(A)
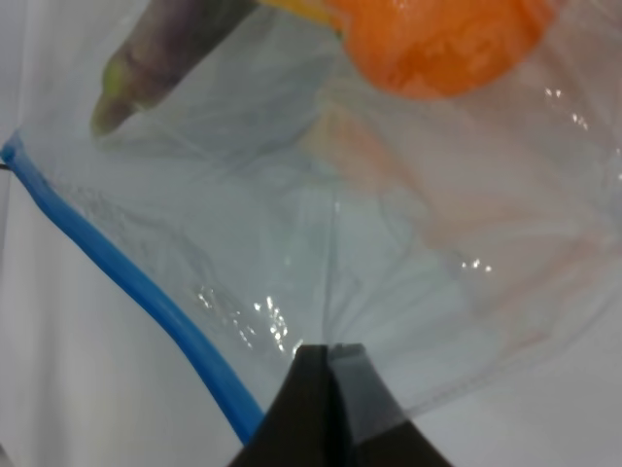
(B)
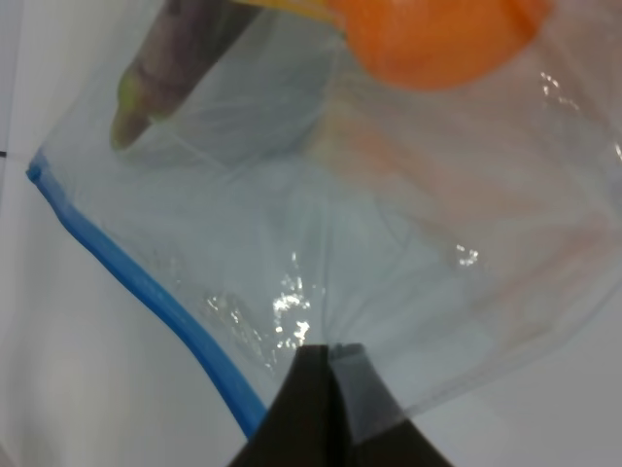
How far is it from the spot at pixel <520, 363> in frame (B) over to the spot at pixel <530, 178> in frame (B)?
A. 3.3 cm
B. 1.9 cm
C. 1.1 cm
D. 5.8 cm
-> D. 5.8 cm
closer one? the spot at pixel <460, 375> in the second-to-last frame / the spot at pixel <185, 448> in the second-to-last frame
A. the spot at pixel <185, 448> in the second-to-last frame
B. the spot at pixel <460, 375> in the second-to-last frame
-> B. the spot at pixel <460, 375> in the second-to-last frame
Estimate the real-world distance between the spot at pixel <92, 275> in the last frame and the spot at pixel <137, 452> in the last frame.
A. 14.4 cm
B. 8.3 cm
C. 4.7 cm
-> A. 14.4 cm
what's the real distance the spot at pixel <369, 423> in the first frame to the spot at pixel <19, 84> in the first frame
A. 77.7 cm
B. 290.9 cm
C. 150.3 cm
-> A. 77.7 cm
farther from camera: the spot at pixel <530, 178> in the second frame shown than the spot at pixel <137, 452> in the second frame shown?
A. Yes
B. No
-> B. No
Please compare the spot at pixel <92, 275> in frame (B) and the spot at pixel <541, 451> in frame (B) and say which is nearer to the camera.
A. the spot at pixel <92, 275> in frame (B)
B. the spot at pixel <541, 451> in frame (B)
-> B. the spot at pixel <541, 451> in frame (B)
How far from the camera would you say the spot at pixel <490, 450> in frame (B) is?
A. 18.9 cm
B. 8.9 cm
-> A. 18.9 cm
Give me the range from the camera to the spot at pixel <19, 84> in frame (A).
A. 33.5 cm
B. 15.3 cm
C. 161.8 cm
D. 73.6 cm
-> D. 73.6 cm
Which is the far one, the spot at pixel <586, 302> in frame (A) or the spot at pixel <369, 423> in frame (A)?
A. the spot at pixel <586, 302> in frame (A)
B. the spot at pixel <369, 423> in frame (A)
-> A. the spot at pixel <586, 302> in frame (A)
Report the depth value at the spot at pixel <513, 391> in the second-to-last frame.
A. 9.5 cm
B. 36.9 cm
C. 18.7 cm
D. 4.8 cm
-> C. 18.7 cm
